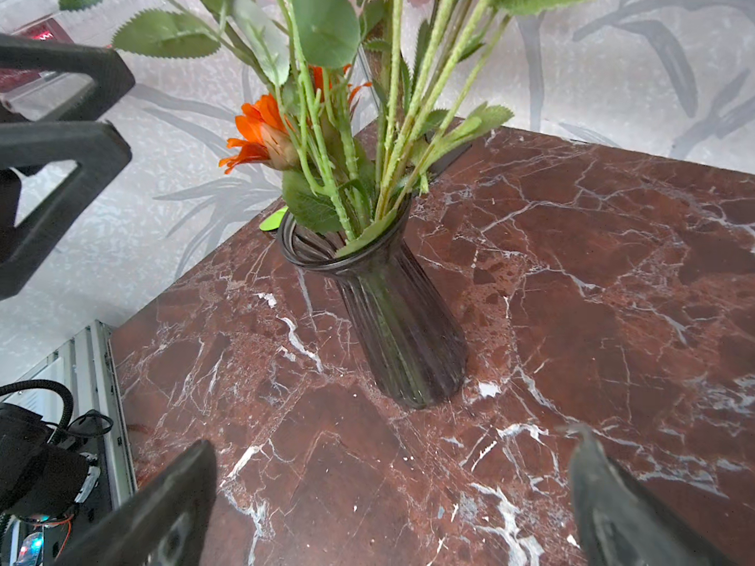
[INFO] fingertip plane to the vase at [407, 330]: 16cm
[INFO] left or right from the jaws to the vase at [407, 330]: right
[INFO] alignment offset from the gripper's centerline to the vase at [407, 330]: right: 1cm; down: 9cm
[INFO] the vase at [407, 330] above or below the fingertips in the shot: above
